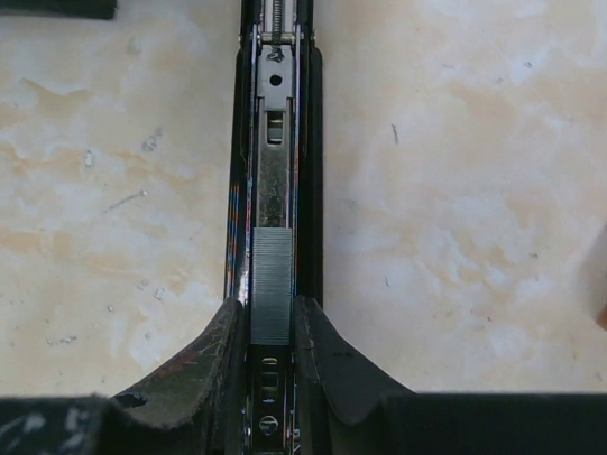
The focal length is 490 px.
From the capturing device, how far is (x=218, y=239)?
7.03 inches

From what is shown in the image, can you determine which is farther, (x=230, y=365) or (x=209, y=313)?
(x=209, y=313)

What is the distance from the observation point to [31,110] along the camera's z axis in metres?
0.184

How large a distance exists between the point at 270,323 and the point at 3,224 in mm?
115

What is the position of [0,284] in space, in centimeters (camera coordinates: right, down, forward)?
(-11.4, 2.1, 17.8)

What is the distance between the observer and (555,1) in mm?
186

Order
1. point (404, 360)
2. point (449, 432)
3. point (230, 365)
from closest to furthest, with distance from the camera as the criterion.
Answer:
point (449, 432) → point (230, 365) → point (404, 360)

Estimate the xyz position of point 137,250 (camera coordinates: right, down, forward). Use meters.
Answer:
(-0.062, 0.009, 0.178)

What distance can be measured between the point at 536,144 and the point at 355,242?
0.076 meters

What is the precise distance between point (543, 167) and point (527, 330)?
0.195 ft

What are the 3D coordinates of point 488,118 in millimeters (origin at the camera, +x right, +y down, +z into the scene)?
(68, -40, 182)

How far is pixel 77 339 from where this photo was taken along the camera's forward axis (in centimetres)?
17.5

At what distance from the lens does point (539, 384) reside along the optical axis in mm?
172

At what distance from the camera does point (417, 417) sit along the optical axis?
1.31 inches

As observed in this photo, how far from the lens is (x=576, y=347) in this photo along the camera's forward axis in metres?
0.173

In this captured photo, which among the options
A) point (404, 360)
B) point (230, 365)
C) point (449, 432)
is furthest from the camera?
point (404, 360)

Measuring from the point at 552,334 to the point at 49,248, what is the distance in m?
0.187

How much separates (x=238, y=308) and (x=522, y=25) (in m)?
0.150

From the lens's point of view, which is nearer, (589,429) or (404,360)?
(589,429)

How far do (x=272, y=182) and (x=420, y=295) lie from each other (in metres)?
0.069

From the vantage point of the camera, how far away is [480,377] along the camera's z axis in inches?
6.80

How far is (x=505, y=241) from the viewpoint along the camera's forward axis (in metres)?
0.177

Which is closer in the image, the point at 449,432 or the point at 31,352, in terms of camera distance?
the point at 449,432
